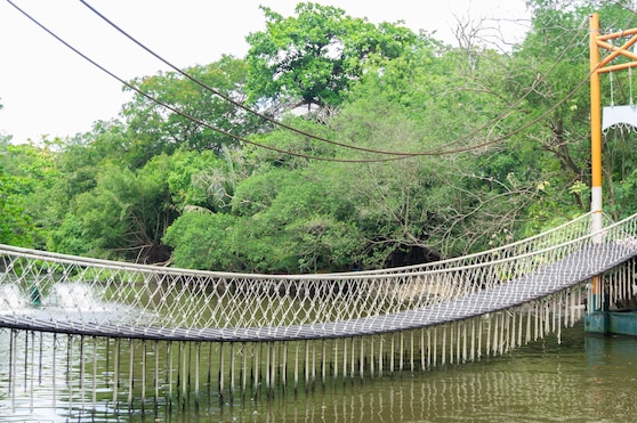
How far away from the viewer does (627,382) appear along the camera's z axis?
35.3ft

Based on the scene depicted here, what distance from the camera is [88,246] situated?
31.9 meters

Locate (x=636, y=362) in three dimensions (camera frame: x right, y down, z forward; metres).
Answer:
(4.61, 2.18, 12.08)

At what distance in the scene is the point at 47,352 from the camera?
14105mm

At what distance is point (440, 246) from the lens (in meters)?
20.6

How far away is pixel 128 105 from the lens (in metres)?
34.6

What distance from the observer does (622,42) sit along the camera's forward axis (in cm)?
1747

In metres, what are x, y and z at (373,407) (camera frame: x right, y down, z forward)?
(0.64, 2.28, 9.69)

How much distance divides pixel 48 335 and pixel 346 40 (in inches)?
712

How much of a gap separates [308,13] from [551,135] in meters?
16.6

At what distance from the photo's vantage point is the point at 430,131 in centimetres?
2104

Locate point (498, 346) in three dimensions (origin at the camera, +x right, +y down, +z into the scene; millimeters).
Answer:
(3047, 2283, 14142)

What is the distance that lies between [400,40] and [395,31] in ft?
1.35

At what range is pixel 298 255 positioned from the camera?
76.7 feet

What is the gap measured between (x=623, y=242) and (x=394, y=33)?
1912 cm

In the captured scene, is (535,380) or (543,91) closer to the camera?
(535,380)

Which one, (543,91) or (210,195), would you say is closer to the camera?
(543,91)

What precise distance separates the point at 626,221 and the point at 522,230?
4.82 metres

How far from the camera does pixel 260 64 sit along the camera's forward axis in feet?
102

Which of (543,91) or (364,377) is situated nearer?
(364,377)

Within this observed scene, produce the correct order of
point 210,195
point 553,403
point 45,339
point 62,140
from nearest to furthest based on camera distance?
1. point 553,403
2. point 45,339
3. point 210,195
4. point 62,140

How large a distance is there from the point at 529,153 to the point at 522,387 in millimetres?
8621

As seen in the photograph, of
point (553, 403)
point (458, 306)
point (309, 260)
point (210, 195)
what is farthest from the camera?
point (210, 195)
